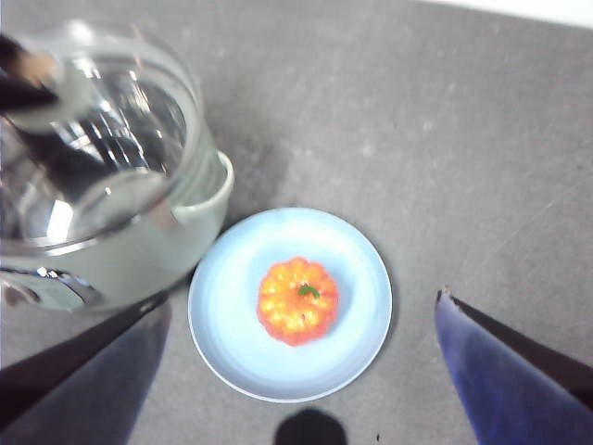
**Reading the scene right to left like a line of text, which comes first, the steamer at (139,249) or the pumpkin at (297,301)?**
the pumpkin

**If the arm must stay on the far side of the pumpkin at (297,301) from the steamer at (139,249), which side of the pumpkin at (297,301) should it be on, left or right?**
right

